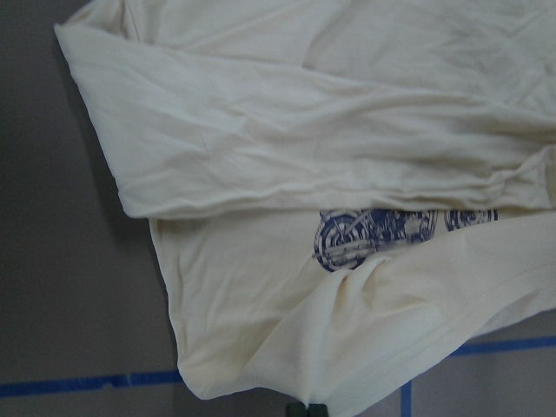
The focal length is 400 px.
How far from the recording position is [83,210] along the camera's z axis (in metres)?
0.309

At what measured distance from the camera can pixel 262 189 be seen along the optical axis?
1.061ft

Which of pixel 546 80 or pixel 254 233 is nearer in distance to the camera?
pixel 254 233

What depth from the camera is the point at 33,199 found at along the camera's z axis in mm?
303

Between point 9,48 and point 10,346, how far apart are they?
222mm

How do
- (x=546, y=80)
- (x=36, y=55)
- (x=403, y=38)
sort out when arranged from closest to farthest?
(x=36, y=55) → (x=403, y=38) → (x=546, y=80)

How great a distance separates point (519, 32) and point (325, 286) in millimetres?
311

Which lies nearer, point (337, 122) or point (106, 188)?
point (106, 188)

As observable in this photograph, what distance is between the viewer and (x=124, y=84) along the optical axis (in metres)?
0.289

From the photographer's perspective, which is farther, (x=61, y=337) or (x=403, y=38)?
(x=403, y=38)

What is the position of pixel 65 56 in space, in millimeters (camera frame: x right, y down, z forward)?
(-154, -111, 291)

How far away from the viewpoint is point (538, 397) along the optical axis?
1.287ft

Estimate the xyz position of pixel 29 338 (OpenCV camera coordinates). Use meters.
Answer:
(-0.191, 0.098, 0.308)

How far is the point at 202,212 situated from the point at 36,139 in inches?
5.30

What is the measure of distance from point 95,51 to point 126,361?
23.7cm

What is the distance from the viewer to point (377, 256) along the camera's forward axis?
344mm

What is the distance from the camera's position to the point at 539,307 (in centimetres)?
33.2

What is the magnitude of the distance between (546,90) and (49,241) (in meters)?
0.448

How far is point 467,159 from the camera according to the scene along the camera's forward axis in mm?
360

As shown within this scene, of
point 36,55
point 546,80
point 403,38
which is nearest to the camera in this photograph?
point 36,55

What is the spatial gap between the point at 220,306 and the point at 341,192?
136mm

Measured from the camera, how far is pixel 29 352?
30.9 cm

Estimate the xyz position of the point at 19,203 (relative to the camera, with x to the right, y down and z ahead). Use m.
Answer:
(-0.193, -0.005, 0.301)
